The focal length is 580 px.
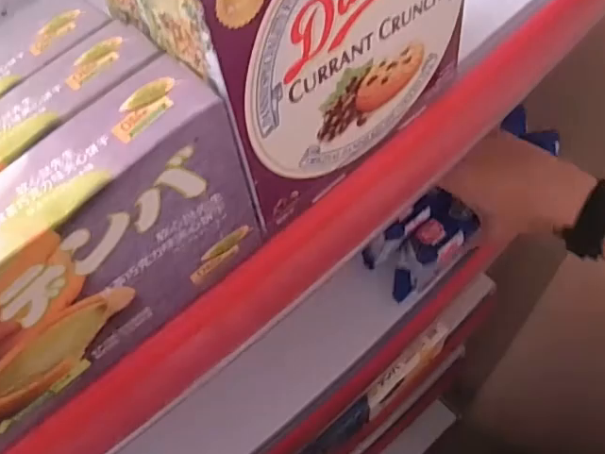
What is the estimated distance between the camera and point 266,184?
216 mm

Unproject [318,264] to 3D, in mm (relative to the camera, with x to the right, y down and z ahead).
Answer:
(7, 17, 265)

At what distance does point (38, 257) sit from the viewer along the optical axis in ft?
0.496

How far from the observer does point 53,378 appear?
19.2 centimetres

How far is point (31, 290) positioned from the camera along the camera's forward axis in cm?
15.8

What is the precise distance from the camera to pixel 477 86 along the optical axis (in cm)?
28.3

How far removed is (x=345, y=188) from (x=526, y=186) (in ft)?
0.798

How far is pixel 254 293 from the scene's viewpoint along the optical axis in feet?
0.814

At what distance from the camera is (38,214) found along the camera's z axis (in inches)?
5.73

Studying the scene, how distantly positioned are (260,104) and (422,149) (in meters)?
0.119

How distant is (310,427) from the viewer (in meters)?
0.525

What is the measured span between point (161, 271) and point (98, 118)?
6.3 cm

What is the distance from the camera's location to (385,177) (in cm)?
26.9

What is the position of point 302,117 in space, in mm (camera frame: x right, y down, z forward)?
(0, -39, 204)

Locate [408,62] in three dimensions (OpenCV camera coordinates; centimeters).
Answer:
(4.4, -6.7, 23.1)
